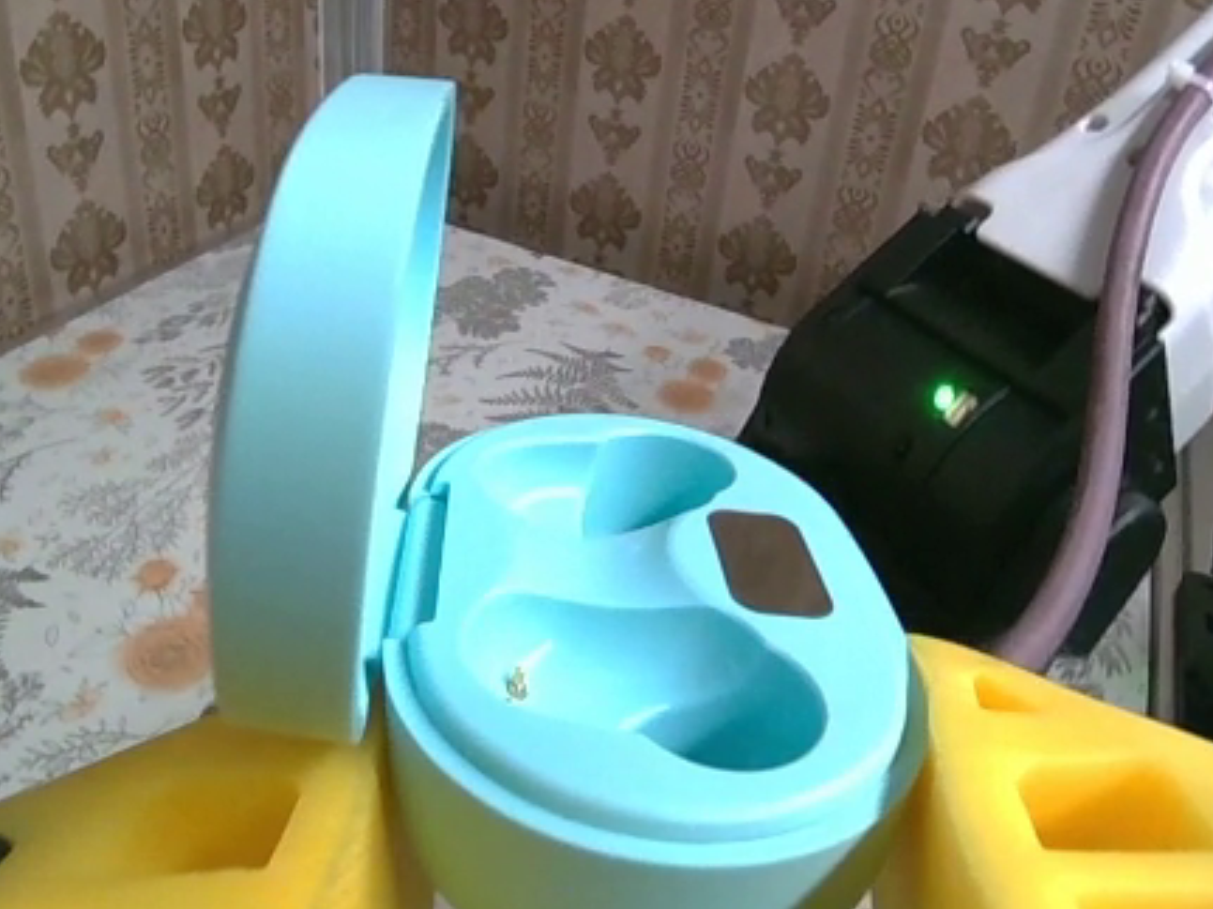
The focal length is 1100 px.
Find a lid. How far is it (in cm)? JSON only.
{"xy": [316, 440], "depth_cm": 6.2}
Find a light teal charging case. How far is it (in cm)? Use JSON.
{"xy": [629, 637], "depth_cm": 8.2}
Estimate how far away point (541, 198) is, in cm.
98.4
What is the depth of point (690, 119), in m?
0.891
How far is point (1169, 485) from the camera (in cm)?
24.4
